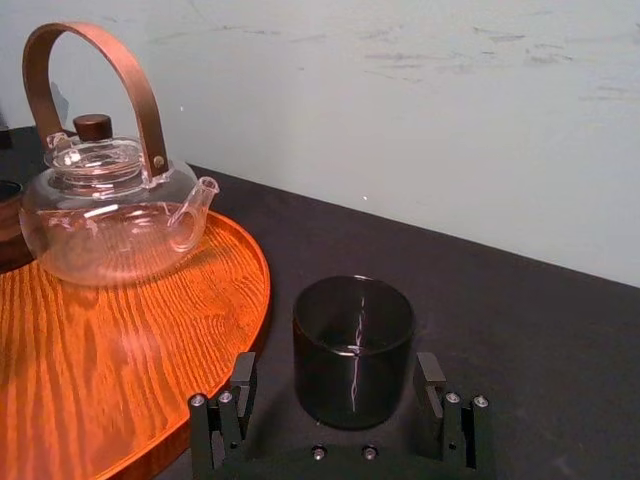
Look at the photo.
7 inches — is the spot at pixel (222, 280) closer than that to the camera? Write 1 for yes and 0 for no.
0
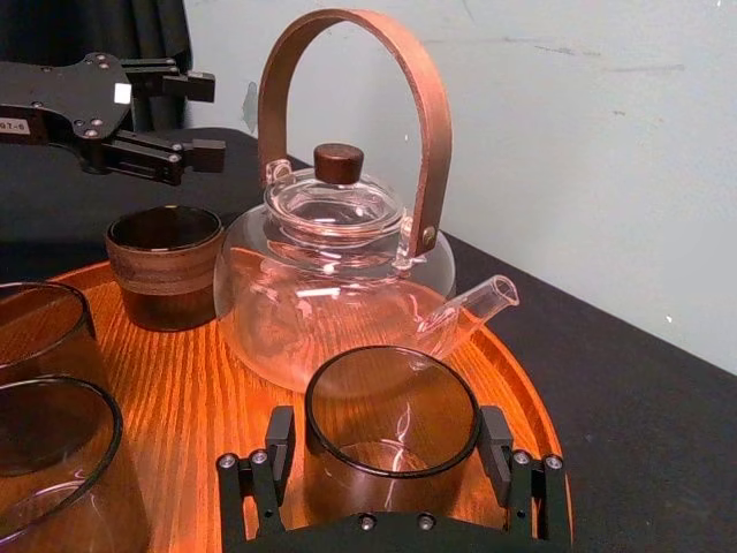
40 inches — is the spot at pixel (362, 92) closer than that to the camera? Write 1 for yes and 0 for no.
1
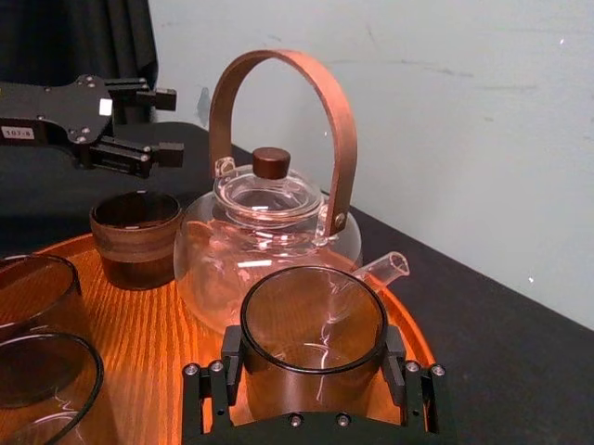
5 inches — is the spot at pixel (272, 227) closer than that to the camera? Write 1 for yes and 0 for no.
0
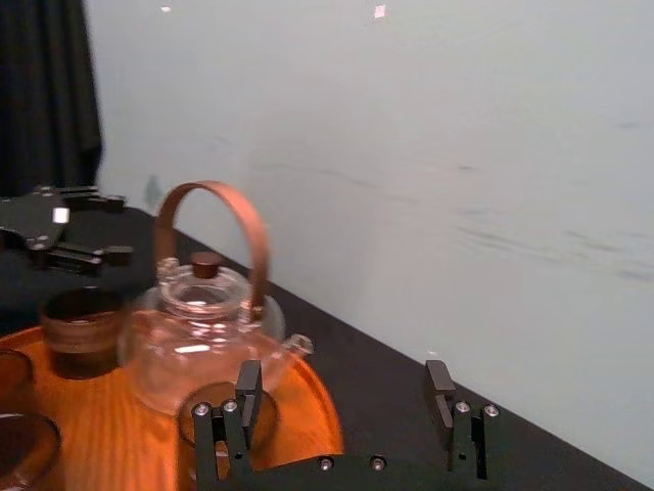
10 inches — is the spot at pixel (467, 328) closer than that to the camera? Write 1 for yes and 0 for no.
0
